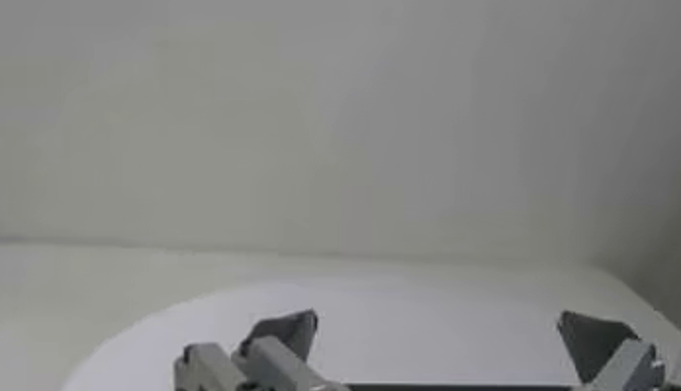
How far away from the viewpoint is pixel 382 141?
65.3cm

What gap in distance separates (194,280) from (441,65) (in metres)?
0.312

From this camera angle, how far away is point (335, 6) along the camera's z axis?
2.041 ft

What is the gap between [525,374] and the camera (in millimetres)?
416

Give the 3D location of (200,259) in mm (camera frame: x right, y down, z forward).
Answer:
(-136, 62, 656)

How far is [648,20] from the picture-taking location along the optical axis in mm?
618

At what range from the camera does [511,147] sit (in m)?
0.652

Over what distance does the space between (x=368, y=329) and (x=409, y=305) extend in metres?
0.048

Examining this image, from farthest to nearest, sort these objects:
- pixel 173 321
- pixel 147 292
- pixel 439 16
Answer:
1. pixel 439 16
2. pixel 147 292
3. pixel 173 321

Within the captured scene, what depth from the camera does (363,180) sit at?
2.176 ft

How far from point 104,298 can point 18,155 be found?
21.5 centimetres

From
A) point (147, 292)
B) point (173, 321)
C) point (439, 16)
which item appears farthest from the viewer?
point (439, 16)

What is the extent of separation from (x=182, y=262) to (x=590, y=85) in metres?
0.445

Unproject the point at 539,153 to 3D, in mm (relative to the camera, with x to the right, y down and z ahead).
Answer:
(209, -44, 653)

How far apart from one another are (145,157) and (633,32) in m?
0.510

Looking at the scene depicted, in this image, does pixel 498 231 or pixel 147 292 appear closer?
pixel 147 292

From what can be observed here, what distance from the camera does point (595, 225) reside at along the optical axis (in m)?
0.670

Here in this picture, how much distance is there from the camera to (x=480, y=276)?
630mm

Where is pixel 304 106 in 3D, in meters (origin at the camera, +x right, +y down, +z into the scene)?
(-0.034, -0.089, 0.646)

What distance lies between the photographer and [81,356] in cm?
43.8

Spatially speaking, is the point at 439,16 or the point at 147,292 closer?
the point at 147,292

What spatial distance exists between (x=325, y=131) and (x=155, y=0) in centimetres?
20.4
